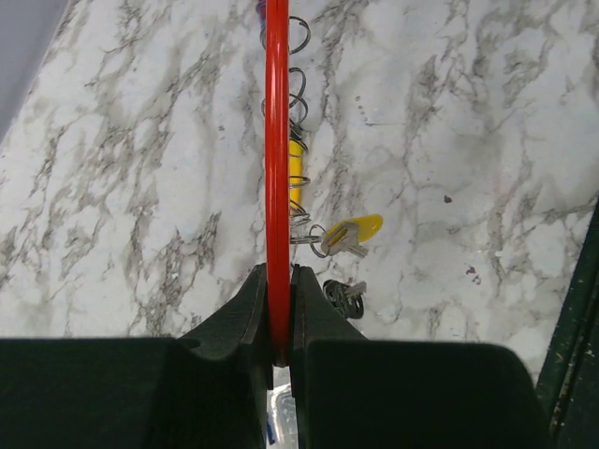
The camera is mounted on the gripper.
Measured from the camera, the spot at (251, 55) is 0.455 m away.
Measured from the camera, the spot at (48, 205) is 0.469 m away.
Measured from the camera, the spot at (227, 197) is 0.433 m away.
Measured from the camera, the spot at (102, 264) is 0.446 m away.
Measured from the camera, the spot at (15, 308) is 0.456 m away.
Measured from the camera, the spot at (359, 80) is 0.430 m away.
